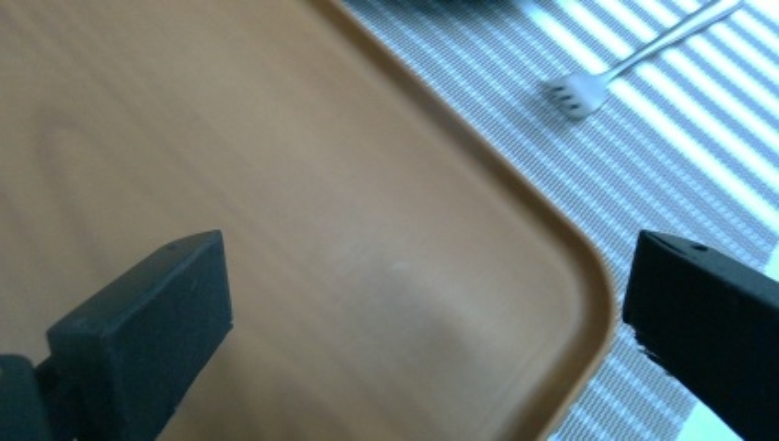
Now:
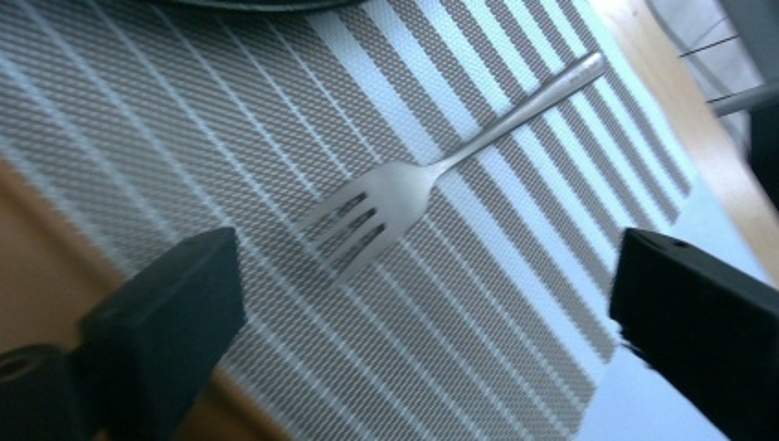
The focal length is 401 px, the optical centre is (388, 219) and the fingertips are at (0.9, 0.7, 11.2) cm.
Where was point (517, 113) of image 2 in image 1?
[662, 40]
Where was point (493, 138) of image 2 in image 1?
[645, 56]
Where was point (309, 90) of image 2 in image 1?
[518, 37]
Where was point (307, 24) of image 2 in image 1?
[511, 3]
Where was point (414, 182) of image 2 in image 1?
[592, 85]
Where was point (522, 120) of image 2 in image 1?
[667, 44]
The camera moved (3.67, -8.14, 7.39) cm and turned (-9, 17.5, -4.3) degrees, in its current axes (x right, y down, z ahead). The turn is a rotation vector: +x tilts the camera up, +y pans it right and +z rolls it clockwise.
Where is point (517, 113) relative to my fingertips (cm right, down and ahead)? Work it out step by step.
Match in image 1: (662, 40)
Lens distortion: small
Corrected for the turn = (662, 40) rotated by (9, -17.5, 4.3) degrees = (536, 8)
Shift in y = 8 − 113 = -105 px
Pixels from centre = 8 − 219 = -211 px
Depth = (focal length × move down − pixels from centre × move ahead) ÷ shift = (401 × (-8.14) − (-211) × 7.39) ÷ (-105) = (-3264.14 − (-1559.29)) ÷ (-105) = -1704.85 ÷ (-105) = 16.2 cm
Right of the camera = (x − centre x) × depth ÷ focal length = (517 − 388) × 16.2 ÷ 401 = 5.2 cm
Down from the camera = (y − centre y) × depth ÷ focal length = (113 − 219) × 16.2 ÷ 401 = -4.3 cm
Offset = (right, down, depth) − fingertips = (5.2, -4.3, 16.2) − (0.9, 0.7, 11.2) = (4.3, -5.0, 5.0) cm
Would the fingertips close on that exact spot? no
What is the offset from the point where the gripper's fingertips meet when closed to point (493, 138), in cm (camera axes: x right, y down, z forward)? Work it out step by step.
Match in image 1: (645, 56)
Lens distortion: small
Corrected for the turn = (645, 56) rotated by (9, -17.5, 4.3) degrees = (520, 21)
Shift in y = 21 − 138 = -117 px
Pixels from centre = 21 − 219 = -198 px
Depth = (focal length × move down − pixels from centre × move ahead) ÷ shift = (401 × (-8.14) − (-198) × 7.39) ÷ (-117) = (-3264.14 − (-1463.22)) ÷ (-117) = -1800.92 ÷ (-117) = 15.4 cm
Right of the camera = (x − centre x) × depth ÷ focal length = (493 − 388) × 15.4 ÷ 401 = 4.0 cm
Down from the camera = (y − centre y) × depth ÷ focal length = (138 − 219) × 15.4 ÷ 401 = -3.1 cm
Offset = (right, down, depth) − fingertips = (4.0, -3.1, 15.4) − (0.9, 0.7, 11.2) = (3.1, -3.8, 4.2) cm
Would the fingertips close on that exact spot? no
